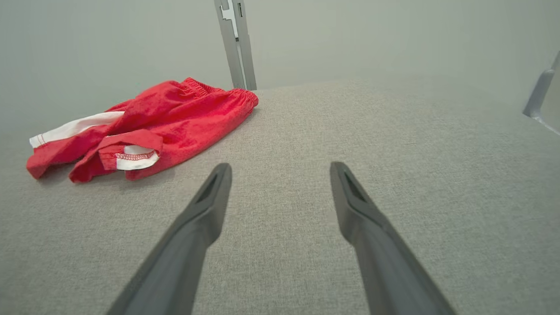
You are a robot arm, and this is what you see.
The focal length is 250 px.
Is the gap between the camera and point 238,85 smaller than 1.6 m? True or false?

True.

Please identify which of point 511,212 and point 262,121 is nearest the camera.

Point 511,212.

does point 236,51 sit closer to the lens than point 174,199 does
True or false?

False.

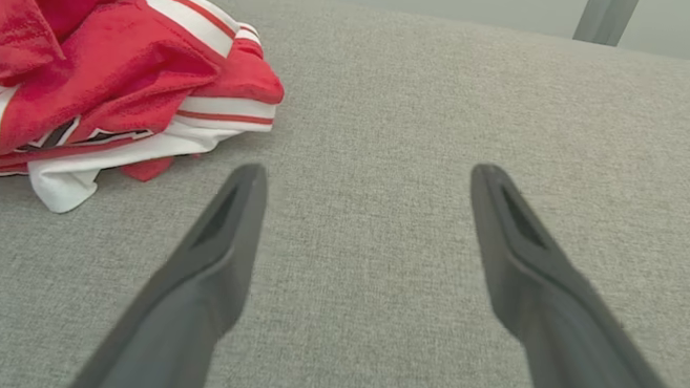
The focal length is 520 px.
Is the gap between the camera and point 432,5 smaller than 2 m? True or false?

True.

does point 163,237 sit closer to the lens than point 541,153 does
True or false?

True.

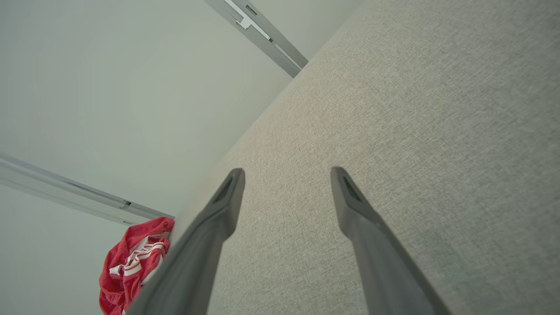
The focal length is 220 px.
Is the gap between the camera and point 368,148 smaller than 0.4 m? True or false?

True.

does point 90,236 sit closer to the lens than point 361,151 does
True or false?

False.

